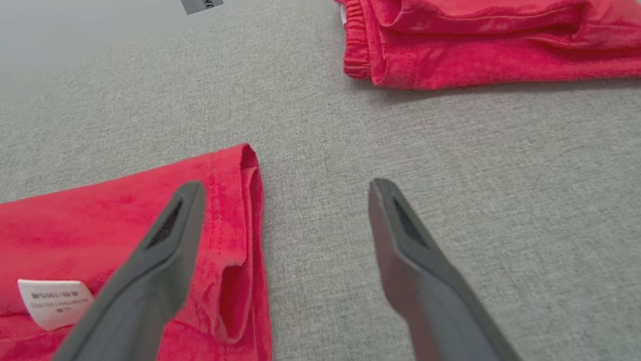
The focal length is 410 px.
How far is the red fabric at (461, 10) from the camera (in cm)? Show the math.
True size: about 14.2 cm
Endpoints: (347, 15), (637, 3)
Size in pixels = sqrt((637 - 347)^2 + (15 - 3)^2) = 290 px
Depth = focal length * true size / size in pixels = 410 * 14.2 / 290 = 20.1 cm
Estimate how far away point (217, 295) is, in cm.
14.0
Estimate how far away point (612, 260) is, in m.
0.147
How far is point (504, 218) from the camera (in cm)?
16.6
